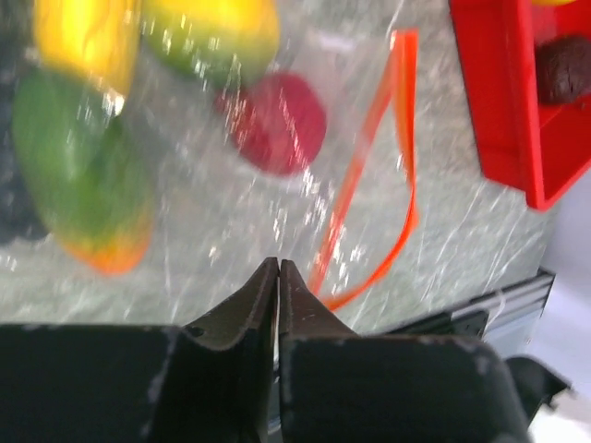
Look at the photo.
depth check: point [43, 71] vs point [178, 345], which is farther -> point [43, 71]
Find the depth of point [80, 52]. Report lengths in centimetres. -> 17.8 centimeters
Checking: how far is point [101, 137] from my camera right now (centimetres)? -> 17.4 centimeters
Report the depth value at point [570, 101]. Report lengths in centimetres. -> 37.1 centimeters
Estimate depth: point [131, 361]. Report lengths in centimetres. -> 3.1 centimeters
Please tell me the depth of point [368, 287] as seen from the camera. Report lengths in centimetres. -> 40.6 centimeters
